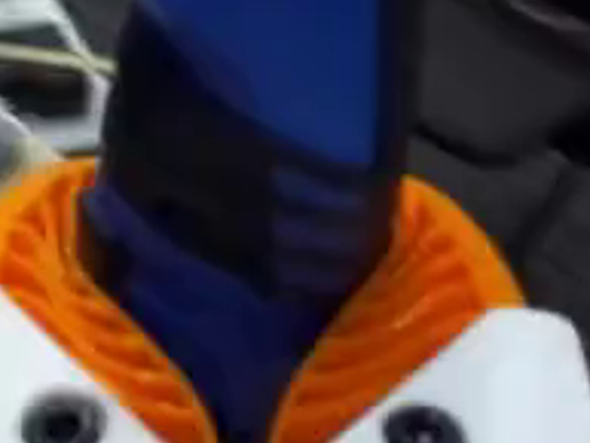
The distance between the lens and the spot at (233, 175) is 16.4 centimeters.
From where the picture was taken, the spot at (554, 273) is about 243.5 centimeters away.
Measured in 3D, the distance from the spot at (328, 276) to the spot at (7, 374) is 5.3 centimeters.
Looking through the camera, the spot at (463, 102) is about 187.5 centimeters away.
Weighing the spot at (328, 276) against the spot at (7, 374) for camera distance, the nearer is the spot at (7, 374).
